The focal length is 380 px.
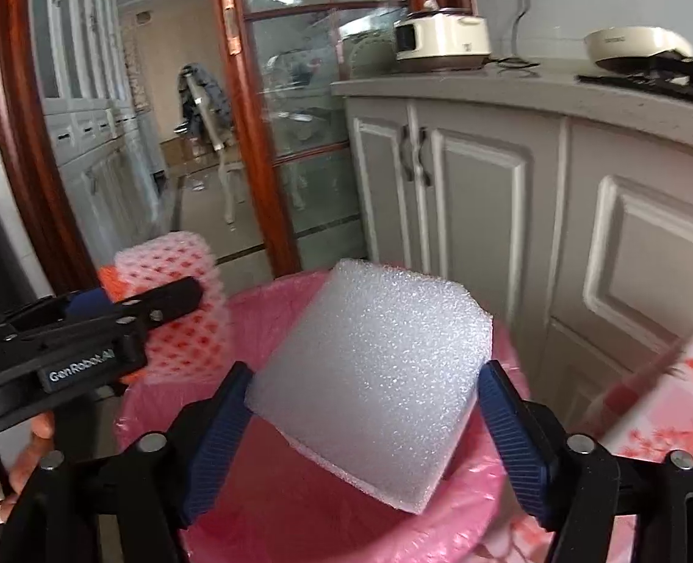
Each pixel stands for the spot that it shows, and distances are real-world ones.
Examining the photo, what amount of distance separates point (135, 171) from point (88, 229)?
1.397 meters

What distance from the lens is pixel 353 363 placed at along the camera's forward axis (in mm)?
116

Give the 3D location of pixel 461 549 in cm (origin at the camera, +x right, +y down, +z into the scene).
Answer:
(5.0, 12.3, 13.4)

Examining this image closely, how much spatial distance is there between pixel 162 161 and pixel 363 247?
3893mm

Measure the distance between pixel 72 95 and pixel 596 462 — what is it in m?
1.985

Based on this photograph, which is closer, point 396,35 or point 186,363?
point 186,363

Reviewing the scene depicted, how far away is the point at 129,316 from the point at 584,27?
1163 millimetres

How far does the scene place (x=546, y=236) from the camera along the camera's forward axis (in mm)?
506

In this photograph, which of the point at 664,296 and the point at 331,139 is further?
the point at 331,139

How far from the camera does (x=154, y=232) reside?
8.566 feet

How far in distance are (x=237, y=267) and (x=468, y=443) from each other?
6.014ft

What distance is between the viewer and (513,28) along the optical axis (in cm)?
92.1

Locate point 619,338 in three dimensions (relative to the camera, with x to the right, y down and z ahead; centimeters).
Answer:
(37.9, 8.3, 42.1)

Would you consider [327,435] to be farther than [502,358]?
No

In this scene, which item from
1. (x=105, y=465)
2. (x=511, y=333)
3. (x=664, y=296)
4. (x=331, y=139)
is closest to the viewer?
(x=105, y=465)

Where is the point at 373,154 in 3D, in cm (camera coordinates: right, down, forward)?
(6.9, -33.9, 96.7)

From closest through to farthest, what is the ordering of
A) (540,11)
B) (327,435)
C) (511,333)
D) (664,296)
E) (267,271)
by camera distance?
(327,435), (664,296), (511,333), (540,11), (267,271)

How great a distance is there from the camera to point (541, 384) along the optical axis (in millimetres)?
623

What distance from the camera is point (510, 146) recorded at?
0.508 meters

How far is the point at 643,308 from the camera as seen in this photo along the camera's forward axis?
370 mm

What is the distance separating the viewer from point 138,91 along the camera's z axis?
3743 mm

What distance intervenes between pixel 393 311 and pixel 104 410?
1406 mm

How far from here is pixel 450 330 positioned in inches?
4.69
